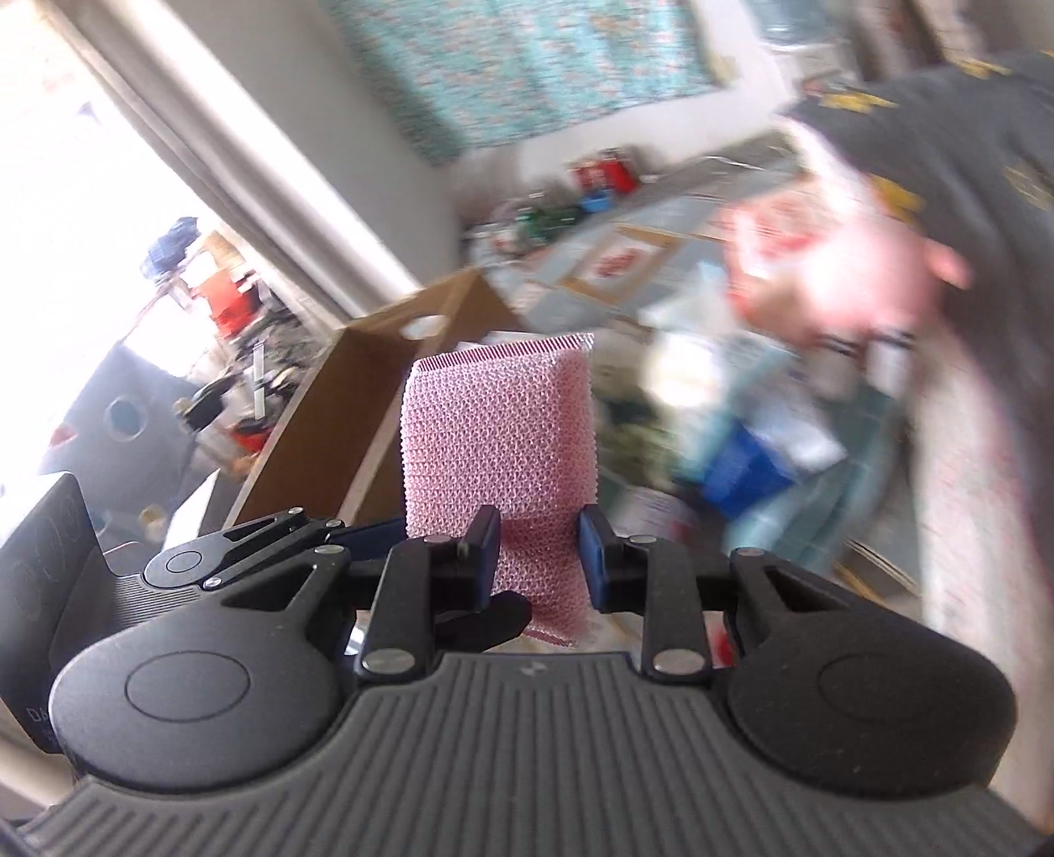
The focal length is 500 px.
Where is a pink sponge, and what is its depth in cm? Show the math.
Location: (499, 420)
Edge pixels: (406, 496), (596, 487)
Span in the image = √((596 − 406)² + (496 − 487)²) = 190 px
Actual span ≈ 6.1 cm
Depth = focal length × actual span / span in the image = 500 × 6.1 / 190 = 16.1 cm
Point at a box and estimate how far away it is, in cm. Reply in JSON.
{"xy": [331, 456], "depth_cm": 67.1}
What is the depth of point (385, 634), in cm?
6.2
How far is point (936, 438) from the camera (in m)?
0.21
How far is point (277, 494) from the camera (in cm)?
59.7
